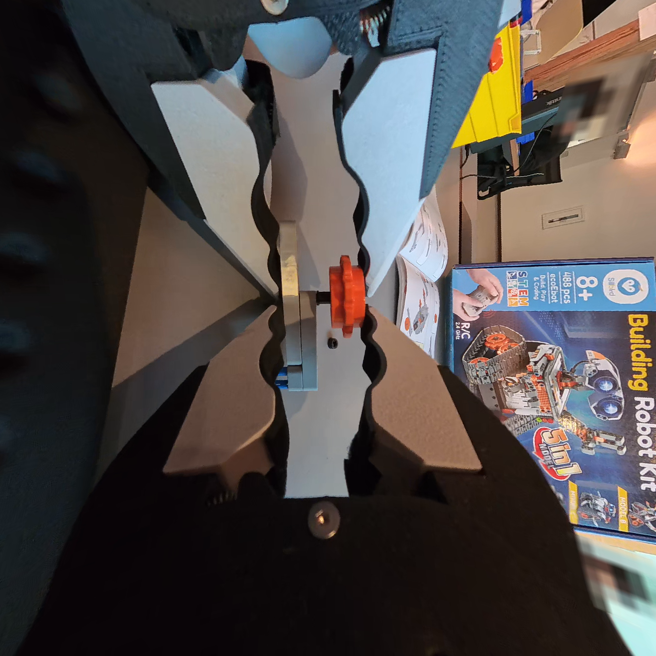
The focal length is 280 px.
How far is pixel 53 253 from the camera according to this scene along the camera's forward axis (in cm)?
7.0

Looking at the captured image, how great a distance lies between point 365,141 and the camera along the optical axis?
0.082 meters

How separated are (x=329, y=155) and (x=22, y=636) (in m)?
0.251

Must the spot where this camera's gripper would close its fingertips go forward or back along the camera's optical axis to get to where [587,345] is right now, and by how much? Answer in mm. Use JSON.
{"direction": "forward", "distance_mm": 180}

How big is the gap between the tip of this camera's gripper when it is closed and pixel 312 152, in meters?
0.109

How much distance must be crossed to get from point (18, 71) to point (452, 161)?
570 mm

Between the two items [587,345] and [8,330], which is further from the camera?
[587,345]

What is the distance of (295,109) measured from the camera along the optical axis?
0.566 feet

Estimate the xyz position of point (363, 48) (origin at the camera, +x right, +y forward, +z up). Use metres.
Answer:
(0.009, 0.073, 0.075)

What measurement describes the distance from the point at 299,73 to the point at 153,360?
0.114 meters

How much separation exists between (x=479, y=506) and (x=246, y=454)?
0.051 metres

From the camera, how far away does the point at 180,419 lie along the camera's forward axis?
74mm

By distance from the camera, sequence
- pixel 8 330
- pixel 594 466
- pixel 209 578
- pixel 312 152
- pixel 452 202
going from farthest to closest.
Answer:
pixel 452 202
pixel 594 466
pixel 312 152
pixel 8 330
pixel 209 578

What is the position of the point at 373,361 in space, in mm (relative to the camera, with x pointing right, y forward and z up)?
(17, 104, -13)

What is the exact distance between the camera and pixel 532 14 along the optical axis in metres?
1.879

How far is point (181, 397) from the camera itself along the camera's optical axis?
0.080 meters

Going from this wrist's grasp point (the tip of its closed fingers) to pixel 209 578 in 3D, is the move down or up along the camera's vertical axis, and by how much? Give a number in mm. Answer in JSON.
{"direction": "down", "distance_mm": 53}

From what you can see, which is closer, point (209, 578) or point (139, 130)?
point (209, 578)

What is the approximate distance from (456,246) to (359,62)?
48.2 centimetres

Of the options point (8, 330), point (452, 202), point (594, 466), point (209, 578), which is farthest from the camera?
point (452, 202)

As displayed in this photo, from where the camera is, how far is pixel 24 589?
0.213 ft

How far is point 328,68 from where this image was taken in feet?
0.664

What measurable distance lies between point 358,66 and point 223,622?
12.2 cm

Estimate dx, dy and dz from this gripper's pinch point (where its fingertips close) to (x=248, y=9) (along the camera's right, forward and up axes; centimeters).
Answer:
(-1.5, -9.5, 5.4)

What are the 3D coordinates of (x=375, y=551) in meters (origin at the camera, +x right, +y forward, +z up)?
(0.008, 0.046, -0.038)

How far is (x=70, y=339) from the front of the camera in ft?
0.239

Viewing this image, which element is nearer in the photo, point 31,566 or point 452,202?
point 31,566
